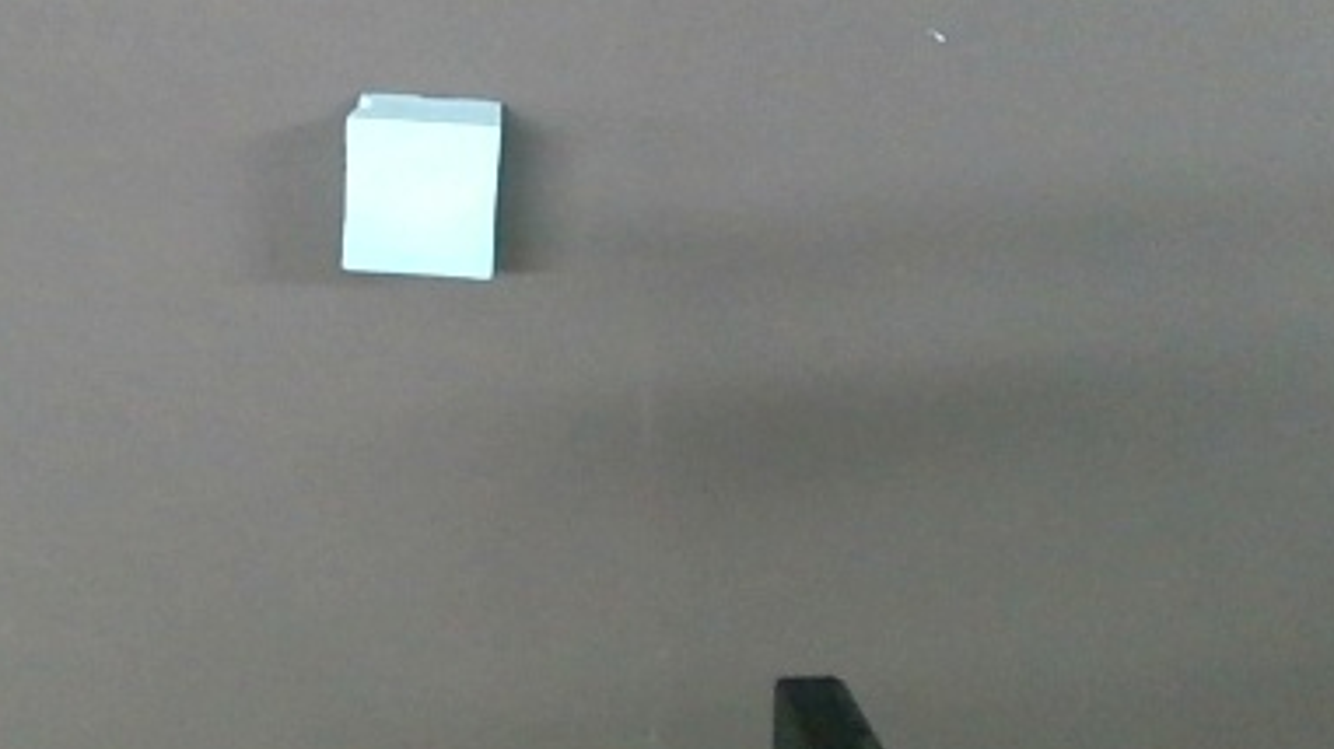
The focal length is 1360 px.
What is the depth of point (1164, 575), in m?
0.607
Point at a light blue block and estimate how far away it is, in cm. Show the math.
Location: (425, 152)
Edge pixels: (348, 181), (494, 190)
Span in the image = √((494 − 348)² + (190 − 181)²) = 146 px
Physical span ≈ 5.6 cm
Distance from the camera = focal length × physical span ÷ span in the image = 1360 × 5.6 ÷ 146 = 52.2 cm
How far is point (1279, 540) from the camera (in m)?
0.603
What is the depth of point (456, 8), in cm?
55.3
